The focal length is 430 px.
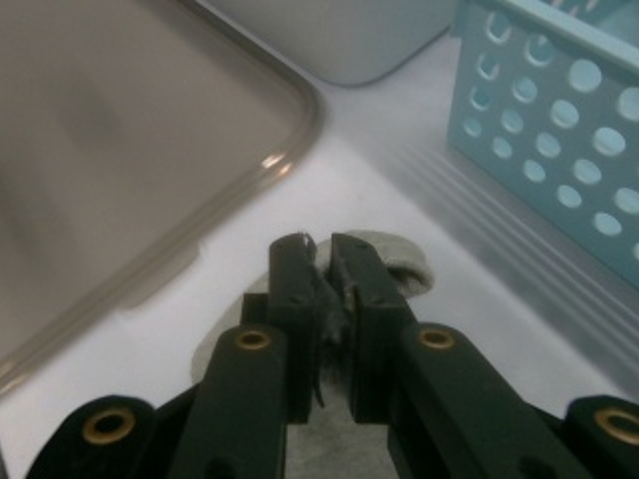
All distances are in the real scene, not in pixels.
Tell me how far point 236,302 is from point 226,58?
15.0 cm

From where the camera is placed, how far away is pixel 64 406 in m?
0.17

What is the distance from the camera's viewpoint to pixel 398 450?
0.243ft

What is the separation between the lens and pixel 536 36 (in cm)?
13.1

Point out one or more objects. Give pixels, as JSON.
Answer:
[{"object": "grey sock", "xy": [402, 262]}]

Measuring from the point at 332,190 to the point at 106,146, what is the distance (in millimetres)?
127

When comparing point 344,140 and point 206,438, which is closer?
point 206,438

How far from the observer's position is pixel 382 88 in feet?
0.74

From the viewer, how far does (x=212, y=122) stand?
22.6 centimetres

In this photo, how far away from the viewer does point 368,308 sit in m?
0.08

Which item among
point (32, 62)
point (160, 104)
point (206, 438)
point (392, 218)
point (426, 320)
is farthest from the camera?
point (32, 62)

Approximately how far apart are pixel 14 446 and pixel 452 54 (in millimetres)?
270

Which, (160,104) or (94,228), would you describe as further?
(160,104)

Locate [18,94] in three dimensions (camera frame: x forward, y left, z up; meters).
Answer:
(0.251, 0.187, 0.090)

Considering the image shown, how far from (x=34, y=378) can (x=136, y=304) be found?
52 millimetres

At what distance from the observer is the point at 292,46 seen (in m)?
0.22

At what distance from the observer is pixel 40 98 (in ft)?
0.81

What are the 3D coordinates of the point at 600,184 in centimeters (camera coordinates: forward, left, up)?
(14.9, -9.0, 1.8)
